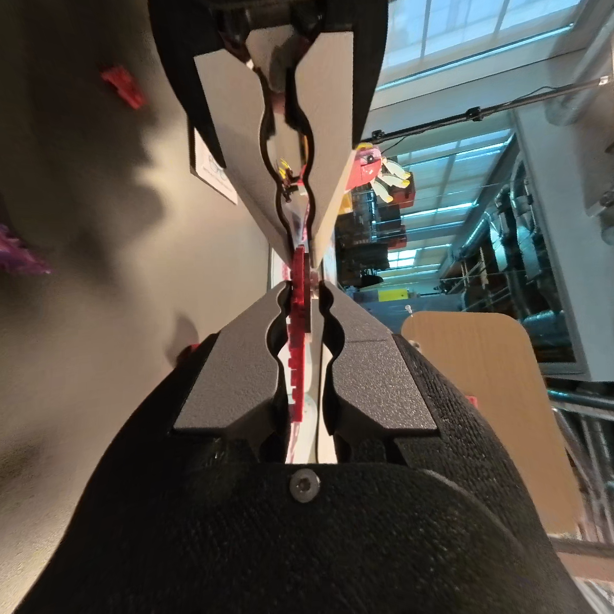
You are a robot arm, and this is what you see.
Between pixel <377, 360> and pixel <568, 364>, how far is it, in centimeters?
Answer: Around 374.4 centimeters, point to point.
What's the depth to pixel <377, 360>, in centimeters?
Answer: That's 8.4 centimeters.
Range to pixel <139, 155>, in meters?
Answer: That's 0.135 meters.
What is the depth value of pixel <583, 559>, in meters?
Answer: Roughly 1.939 meters.
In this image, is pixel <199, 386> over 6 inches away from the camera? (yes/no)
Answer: no
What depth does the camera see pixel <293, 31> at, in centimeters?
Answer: Approximately 11.4 centimeters.
